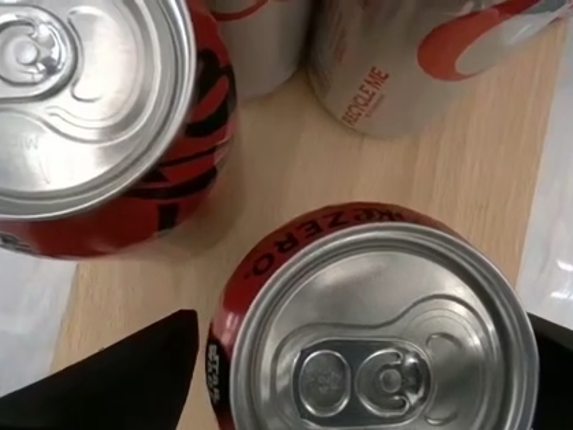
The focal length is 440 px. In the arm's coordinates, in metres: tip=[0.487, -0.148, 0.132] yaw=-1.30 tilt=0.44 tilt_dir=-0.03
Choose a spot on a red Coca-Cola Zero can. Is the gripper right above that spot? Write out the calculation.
Red Coca-Cola Zero can: pixel (376, 363)
Spot straight below the gripper: (345, 328)
Error right in the image ≈ -0.002 m
Error up in the image ≈ -0.003 m
Image right, in the arm's axes = (cos(yaw), sin(yaw)) = (cos(-1.30), sin(-1.30)) = (0.267, -0.964)
Image up, in the arm's axes = (-sin(yaw), cos(yaw)) = (0.964, 0.267)
Move = error right × image right + error up × image up = -0.002 × (0.267, -0.964) + (-0.003) × (0.964, 0.267) = (-0.003, 0.001) m
Target = tip + move = (0.487, -0.148) + (-0.003, 0.001) = (0.484, -0.147) m
Distance to move = √((-0.003)² + 0.001²) = 0.003 m
Lined up (within 0.02 m)? 0.003 < 0.02, so yes
